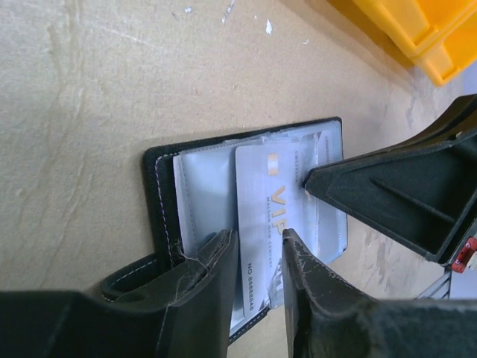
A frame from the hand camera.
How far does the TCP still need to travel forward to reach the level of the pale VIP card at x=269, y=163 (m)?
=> 0.039 metres or so.
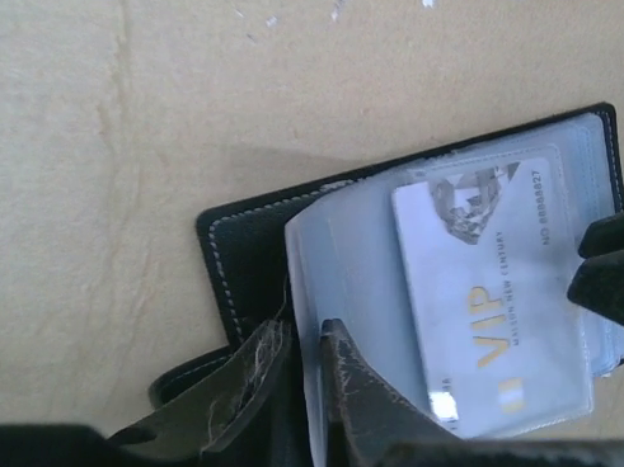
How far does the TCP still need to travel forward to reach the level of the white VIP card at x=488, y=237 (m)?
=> 0.046 metres or so.
